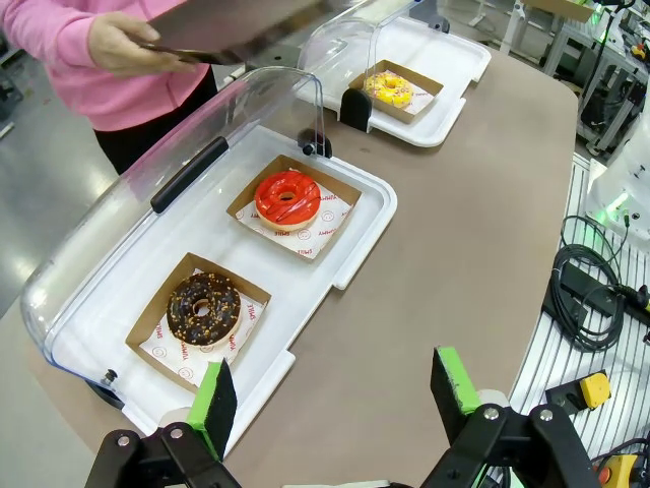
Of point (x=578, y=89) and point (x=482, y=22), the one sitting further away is point (x=482, y=22).
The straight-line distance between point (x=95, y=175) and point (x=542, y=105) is 2072 millimeters.
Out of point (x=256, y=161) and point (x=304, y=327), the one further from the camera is point (x=256, y=161).
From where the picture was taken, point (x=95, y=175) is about 1752 millimeters away.
